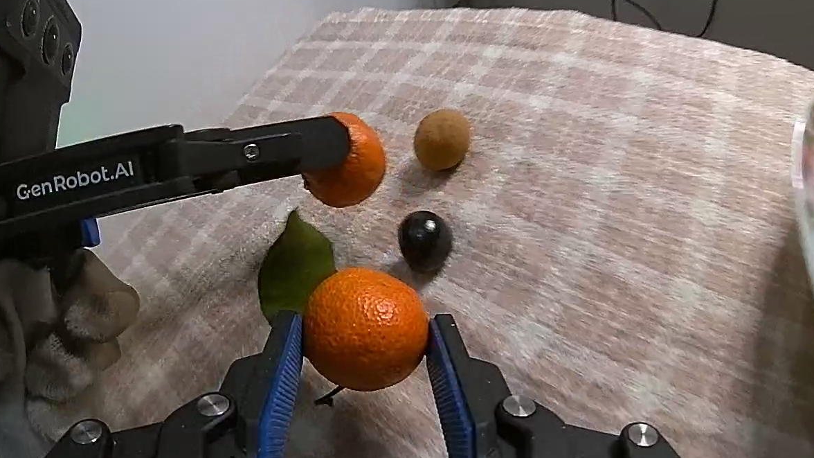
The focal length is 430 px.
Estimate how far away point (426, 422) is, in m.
0.135
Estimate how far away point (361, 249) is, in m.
0.198
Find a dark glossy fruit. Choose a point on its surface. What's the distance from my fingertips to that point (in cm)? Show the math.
Where the fingertips would meet: pixel (363, 335), depth ≈ 12.9 cm
Dark glossy fruit: pixel (424, 233), depth ≈ 16.6 cm
Ahead = object depth − fingertip depth = 16.6 − 12.9 = 3.7 cm
Right of the fingertips ≈ 2.4 cm
Down from the fingertips ≈ -3.0 cm
Total distance = √(ahead² + right² + down²) = √(3.7² + 2.4² + (-3.0)²) = 5.3 cm
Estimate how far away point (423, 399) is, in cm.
14.2
